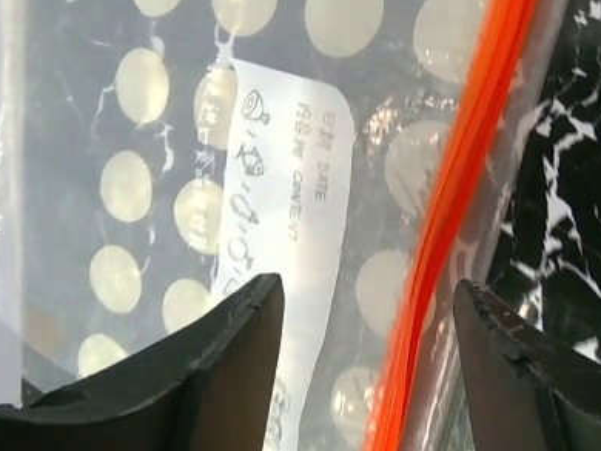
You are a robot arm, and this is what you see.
**Question:** The point at (x=114, y=176) vs the point at (x=17, y=287): is the first one farther from the camera?
**Answer:** Nope.

**Question:** distance from the point at (x=114, y=176) to the point at (x=344, y=399)? No need to be exact.
**Answer:** 5 inches.

**Question:** From the camera, how far is the point at (x=65, y=220)? No need to be exact.
**Answer:** 11 inches.

**Question:** Say the depth of the point at (x=238, y=8). No need to be exact.
**Answer:** 8 inches.

**Question:** Which is the closer of the two, the point at (x=344, y=399) or the point at (x=546, y=197)?
**Answer:** The point at (x=546, y=197).

